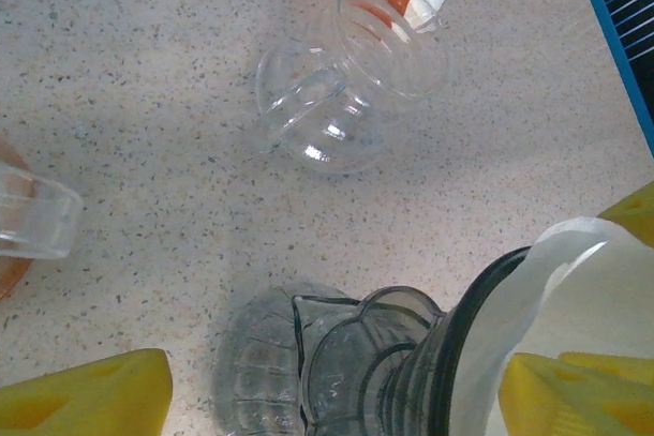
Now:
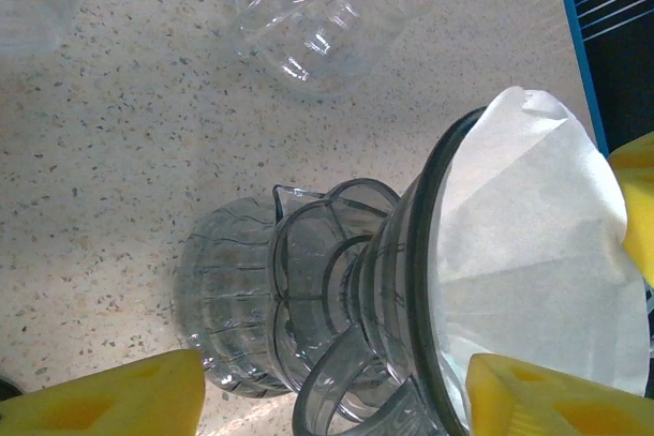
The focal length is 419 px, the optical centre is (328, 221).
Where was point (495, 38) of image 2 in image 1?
[527, 77]
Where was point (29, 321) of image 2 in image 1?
hidden
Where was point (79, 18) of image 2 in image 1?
[118, 138]
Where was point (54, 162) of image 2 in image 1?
[99, 273]
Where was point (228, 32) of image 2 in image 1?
[252, 127]
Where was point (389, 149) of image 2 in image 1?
[421, 212]
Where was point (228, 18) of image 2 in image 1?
[252, 112]
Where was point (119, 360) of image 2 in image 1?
out of view
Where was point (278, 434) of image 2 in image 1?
out of view
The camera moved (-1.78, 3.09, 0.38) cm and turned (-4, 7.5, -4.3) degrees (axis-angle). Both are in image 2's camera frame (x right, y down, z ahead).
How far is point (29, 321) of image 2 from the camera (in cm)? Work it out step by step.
Match in image 1: hidden, so can't triangulate
Depth ≈ 18.2 cm
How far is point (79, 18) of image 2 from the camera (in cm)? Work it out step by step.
Match in image 1: (118, 138)
Lens distortion: small
Without the rotation = (118, 138) rotated by (4, -7.5, 4.3) degrees = (48, 80)
Parallax in y = 80 - 18 = 62 px
Pixels from centre = 80 - 221 = -141 px
Depth = (focal length * move down - pixels from centre * move ahead) / parallax = (419 * 3.09 - (-141) * 0.38) / 62 = (1294.71 - (-53.58)) / 62 = 1348.29 / 62 = 21.7 cm
